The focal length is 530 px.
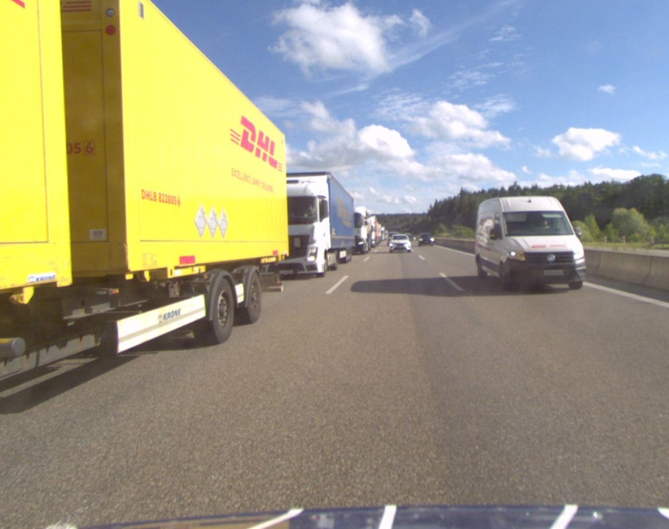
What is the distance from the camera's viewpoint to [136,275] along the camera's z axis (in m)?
5.40

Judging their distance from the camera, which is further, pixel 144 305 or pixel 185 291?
pixel 185 291

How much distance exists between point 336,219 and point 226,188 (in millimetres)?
15163

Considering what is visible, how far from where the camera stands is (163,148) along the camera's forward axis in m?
6.10

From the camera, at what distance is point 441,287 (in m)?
15.8

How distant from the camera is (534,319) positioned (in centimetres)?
964

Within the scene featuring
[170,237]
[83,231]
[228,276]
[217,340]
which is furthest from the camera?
[228,276]

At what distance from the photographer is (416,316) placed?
10513mm

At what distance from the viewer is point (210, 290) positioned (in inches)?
306

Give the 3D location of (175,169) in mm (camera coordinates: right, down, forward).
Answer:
(-1808, -1117, 6447)

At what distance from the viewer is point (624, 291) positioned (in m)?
13.3

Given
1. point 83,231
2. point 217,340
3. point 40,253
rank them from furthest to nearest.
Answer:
1. point 217,340
2. point 83,231
3. point 40,253

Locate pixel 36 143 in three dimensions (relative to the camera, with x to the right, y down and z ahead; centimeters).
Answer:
(-206, -86, 398)

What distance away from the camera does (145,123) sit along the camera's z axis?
5664mm

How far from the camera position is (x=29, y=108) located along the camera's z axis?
3905 millimetres

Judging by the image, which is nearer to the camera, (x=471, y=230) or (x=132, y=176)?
(x=132, y=176)

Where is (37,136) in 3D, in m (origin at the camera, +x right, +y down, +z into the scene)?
(-2.06, -0.91, 3.98)

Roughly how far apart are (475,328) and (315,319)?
3.28 meters

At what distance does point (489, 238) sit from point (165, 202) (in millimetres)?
11039

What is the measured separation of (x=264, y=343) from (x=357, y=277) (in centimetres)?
1199

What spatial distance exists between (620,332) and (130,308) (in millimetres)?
7106

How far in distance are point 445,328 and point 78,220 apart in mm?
6191

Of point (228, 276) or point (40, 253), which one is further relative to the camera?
point (228, 276)
